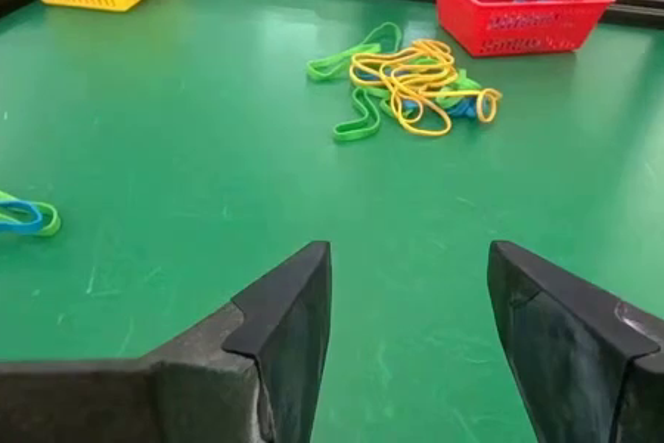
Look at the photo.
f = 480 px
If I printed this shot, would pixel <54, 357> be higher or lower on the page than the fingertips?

Lower

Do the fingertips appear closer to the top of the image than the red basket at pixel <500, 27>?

No

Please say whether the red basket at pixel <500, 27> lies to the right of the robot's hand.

Yes

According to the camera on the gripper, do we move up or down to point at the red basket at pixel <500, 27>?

up

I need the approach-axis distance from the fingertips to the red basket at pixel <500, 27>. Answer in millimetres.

369

